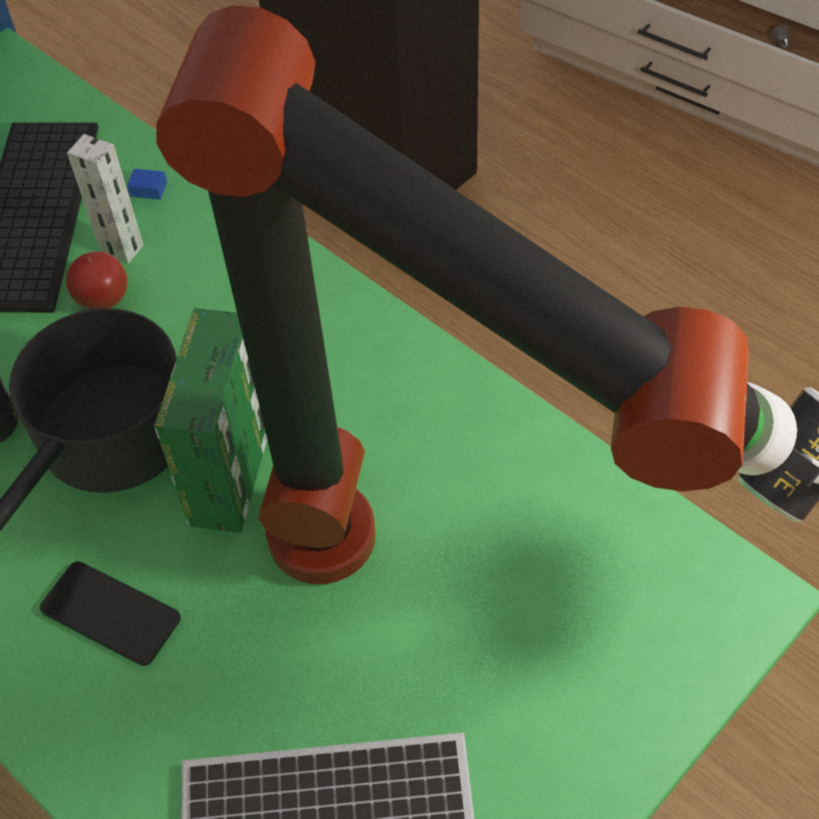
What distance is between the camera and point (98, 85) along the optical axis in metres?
3.353

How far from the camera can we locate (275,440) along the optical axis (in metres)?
1.328

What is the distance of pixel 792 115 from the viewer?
2886 mm

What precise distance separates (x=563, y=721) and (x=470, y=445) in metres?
0.371

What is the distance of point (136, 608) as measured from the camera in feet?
4.915

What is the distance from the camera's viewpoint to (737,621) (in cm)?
147.2

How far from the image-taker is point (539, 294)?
0.968m

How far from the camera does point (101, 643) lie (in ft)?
4.841

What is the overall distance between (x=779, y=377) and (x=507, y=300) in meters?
1.920

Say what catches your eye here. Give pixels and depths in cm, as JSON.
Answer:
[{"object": "box", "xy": [212, 423], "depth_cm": 138.9}, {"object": "pot", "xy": [91, 400], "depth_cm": 167.4}]

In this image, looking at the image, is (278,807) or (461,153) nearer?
(278,807)

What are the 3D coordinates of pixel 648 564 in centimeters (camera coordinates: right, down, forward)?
(27.7, 18.0, 151.7)

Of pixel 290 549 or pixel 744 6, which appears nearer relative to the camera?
pixel 290 549

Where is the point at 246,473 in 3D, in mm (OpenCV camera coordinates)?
(-193, 76, 1551)

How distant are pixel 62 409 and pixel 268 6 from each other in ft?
4.786

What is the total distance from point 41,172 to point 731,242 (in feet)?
5.461

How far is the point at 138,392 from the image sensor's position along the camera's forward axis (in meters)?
1.678
